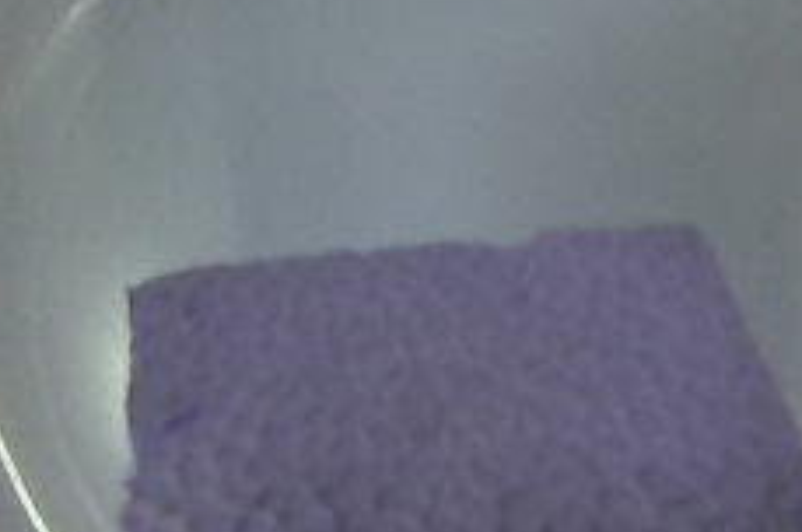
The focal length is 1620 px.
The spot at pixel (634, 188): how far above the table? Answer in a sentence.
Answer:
The spot at pixel (634, 188) is 0.0 cm above the table.
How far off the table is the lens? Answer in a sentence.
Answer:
The camera is 19.2 cm above the table.
